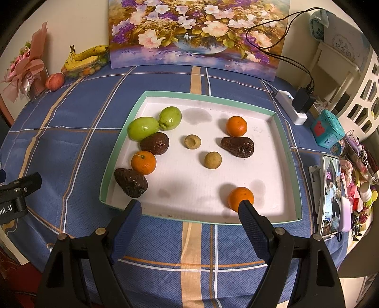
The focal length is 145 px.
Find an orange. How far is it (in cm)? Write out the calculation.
Position in the image: (143, 162)
Opposite edges: (133, 155), (154, 169)
Size in the image = sqrt((154 - 133)^2 + (169 - 155)^2) = 25 px
True size ≈ 3.5 cm
Depth = focal length * true size / size in the image = 145 * 3.5 / 25 = 20.3 cm
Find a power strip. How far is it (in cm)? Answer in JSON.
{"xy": [290, 108], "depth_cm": 31.0}
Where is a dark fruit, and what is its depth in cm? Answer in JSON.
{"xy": [155, 143], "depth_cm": 20.6}
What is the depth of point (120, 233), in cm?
6.9
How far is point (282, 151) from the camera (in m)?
0.243
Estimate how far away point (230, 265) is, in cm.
15.1
